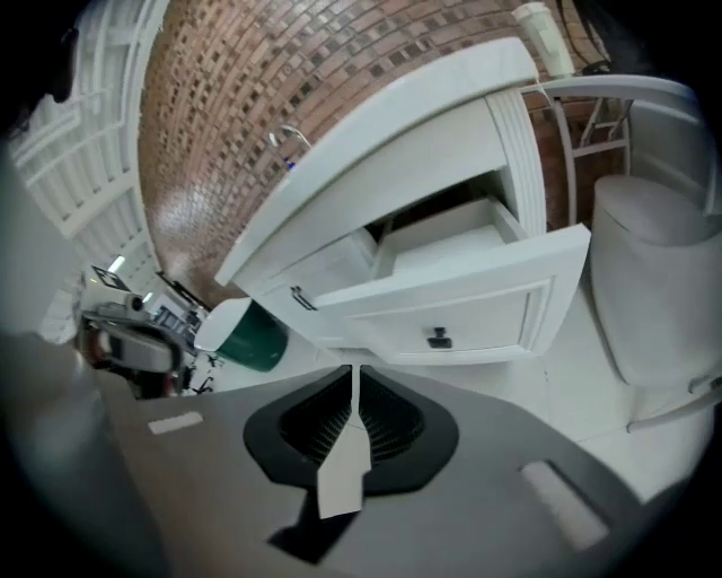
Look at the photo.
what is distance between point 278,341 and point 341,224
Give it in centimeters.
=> Approx. 146.8 centimeters.
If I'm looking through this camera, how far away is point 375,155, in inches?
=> Approx. 8.4 inches.
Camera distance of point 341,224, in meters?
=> Approx. 0.329 meters.
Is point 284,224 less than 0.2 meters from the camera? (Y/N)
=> N.
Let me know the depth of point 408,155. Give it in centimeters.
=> Approx. 20.3 centimeters.
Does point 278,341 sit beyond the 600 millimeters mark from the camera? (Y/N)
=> Y.
